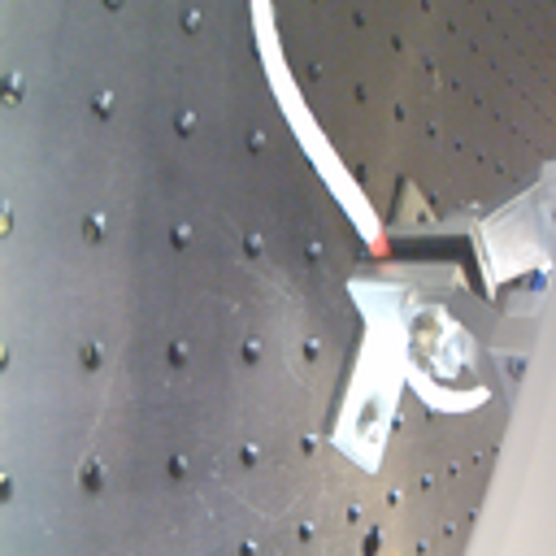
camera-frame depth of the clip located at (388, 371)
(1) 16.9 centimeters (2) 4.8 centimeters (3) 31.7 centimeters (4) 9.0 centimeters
1
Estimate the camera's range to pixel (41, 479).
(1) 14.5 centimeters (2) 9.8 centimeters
2
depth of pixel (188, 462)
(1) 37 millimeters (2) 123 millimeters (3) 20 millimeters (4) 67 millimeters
2
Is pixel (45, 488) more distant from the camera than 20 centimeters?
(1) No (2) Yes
1
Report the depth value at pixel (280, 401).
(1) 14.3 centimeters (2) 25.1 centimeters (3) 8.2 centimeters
1
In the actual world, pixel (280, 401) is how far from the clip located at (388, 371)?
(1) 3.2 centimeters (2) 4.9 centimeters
2
